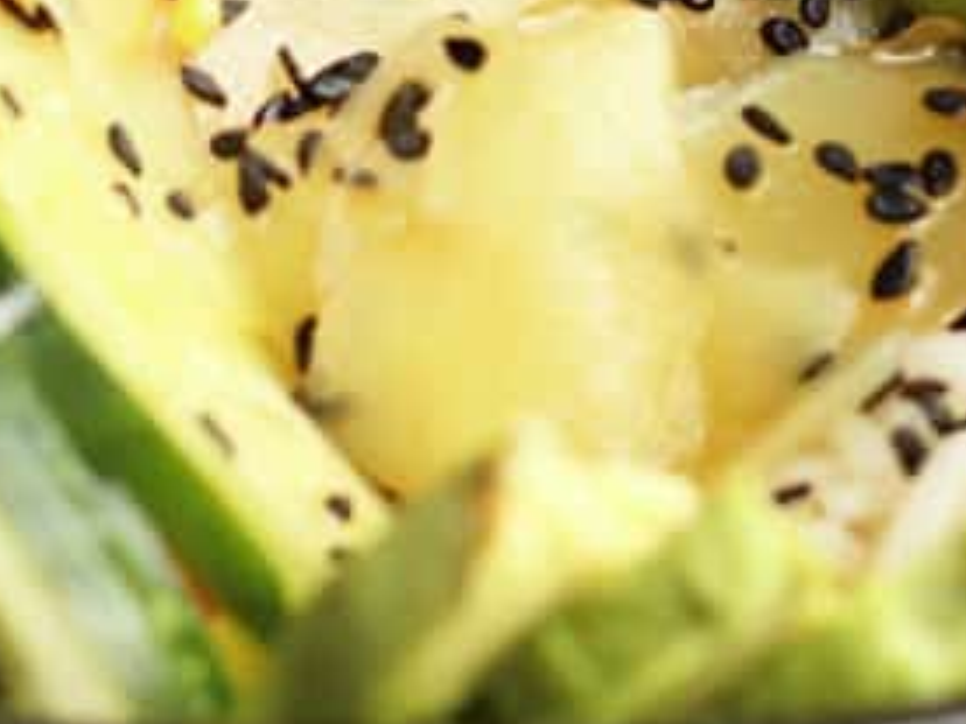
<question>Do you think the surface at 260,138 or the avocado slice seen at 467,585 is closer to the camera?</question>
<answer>The avocado slice seen at 467,585</answer>
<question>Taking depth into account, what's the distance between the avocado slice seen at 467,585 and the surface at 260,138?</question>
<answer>8.0 centimetres</answer>
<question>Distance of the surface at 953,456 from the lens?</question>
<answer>44.6 centimetres</answer>
